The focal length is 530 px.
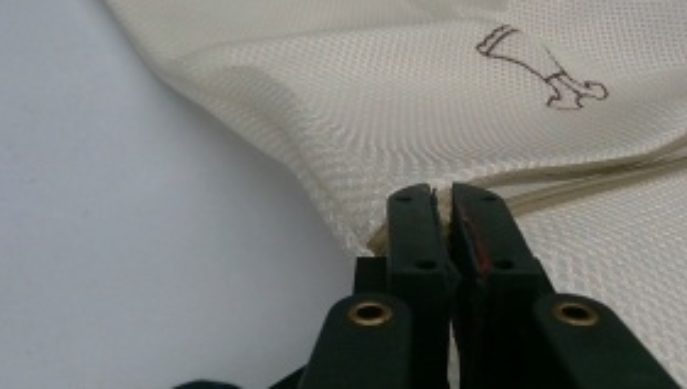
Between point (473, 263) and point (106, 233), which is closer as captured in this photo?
point (473, 263)

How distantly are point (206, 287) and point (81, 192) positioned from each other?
0.075 m

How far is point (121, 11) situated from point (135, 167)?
0.127 metres

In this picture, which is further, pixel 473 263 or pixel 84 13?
pixel 84 13

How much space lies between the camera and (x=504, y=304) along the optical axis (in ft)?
0.254

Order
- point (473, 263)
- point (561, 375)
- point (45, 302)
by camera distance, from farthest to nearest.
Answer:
1. point (45, 302)
2. point (473, 263)
3. point (561, 375)

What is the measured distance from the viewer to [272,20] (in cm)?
33.6

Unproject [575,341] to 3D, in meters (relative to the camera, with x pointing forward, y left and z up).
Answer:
(0.064, -0.029, -0.018)

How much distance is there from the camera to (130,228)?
225 millimetres

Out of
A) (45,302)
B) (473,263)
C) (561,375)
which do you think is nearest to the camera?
(561,375)

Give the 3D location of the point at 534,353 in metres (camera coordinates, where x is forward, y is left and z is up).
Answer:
(0.070, -0.026, -0.022)

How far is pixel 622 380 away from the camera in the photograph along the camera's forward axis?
0.057m

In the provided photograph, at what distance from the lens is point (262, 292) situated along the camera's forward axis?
0.208 meters

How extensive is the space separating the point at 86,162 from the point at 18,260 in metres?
0.054

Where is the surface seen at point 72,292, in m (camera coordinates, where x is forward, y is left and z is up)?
(0.204, 0.099, -0.036)

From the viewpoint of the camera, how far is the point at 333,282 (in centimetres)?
21.2

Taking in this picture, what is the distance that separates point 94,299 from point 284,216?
79mm

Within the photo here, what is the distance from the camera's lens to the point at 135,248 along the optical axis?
0.717ft

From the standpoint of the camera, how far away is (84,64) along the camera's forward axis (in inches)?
11.59

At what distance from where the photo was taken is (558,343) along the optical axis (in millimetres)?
64

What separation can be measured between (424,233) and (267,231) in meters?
0.143

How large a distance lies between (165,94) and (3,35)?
4.05 inches
